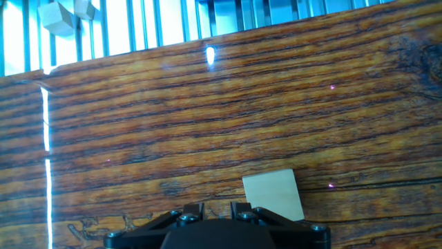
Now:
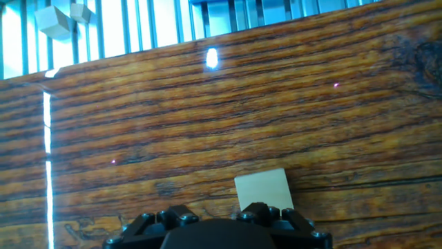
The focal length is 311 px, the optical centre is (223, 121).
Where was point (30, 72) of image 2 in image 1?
[32, 69]
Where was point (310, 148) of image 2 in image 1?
[316, 148]
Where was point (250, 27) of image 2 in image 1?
[257, 26]
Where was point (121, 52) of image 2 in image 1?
[126, 50]
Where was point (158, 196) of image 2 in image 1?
[163, 195]
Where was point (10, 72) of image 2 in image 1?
[11, 69]
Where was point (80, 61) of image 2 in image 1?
[84, 59]
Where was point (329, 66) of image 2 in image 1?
[335, 67]
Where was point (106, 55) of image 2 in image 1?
[111, 53]
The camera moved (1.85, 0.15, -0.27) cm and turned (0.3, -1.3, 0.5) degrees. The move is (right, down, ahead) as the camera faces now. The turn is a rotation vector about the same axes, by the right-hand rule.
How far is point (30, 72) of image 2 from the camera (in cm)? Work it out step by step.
Match in image 1: (32, 69)
Lens distortion: small
Corrected for the turn = (32, 69) rotated by (-0.3, 1.3, -0.5) degrees = (41, 73)
Shift in x = 41 - 30 = 11 px
Pixels from centre = 41 - 223 = -182 px
Depth = (focal length * move right - pixels from centre * move ahead) / shift = (311 * 1.85 - (-182) * (-0.27)) / 11 = (575.35 - 49.14) / 11 = 526.21 / 11 = 47.8 cm
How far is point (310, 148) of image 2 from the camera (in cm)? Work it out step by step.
Match in image 1: (316, 148)
Lens distortion: small
Corrected for the turn = (316, 148) rotated by (-0.3, 1.3, -0.5) degrees = (324, 149)
Shift in x = 324 - 310 = 14 px
Pixels from centre = 324 - 223 = 101 px
Depth = (focal length * move right - pixels from centre * move ahead) / shift = (311 * 1.85 - 101 * (-0.27)) / 14 = (575.35 - (-27.27)) / 14 = 602.62 / 14 = 43.0 cm
